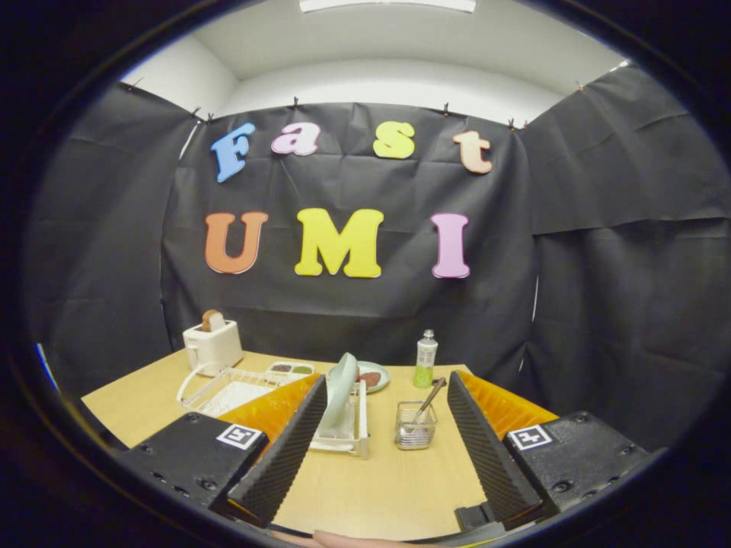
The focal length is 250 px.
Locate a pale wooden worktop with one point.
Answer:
(384, 487)

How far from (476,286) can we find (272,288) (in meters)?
0.859

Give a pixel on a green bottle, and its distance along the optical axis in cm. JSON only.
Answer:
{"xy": [425, 359], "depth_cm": 67.4}

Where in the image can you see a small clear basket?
(416, 426)

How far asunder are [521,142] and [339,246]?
1166mm

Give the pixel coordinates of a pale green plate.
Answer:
[340,390]

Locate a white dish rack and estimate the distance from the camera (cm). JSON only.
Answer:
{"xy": [346, 430], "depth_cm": 42.9}

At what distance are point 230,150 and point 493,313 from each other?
61.52 inches

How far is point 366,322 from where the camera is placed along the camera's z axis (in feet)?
3.162

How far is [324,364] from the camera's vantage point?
2.793ft

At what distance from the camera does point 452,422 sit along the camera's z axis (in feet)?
1.510

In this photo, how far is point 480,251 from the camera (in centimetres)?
97.8

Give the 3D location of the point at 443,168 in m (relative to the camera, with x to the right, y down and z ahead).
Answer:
(0.344, -0.560, 0.987)

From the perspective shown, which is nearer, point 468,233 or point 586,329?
point 586,329

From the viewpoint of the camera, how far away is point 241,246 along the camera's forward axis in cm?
96.1

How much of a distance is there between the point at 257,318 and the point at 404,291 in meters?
0.631

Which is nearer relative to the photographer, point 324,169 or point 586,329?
point 586,329

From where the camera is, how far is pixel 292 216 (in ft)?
3.197

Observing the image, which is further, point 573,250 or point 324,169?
point 324,169

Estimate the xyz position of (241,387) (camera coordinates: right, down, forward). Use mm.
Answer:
(-369, 366, 564)

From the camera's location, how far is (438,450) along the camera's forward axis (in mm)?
353

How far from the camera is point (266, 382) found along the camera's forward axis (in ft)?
2.050

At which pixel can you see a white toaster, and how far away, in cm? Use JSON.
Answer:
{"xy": [212, 346], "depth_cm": 59.7}
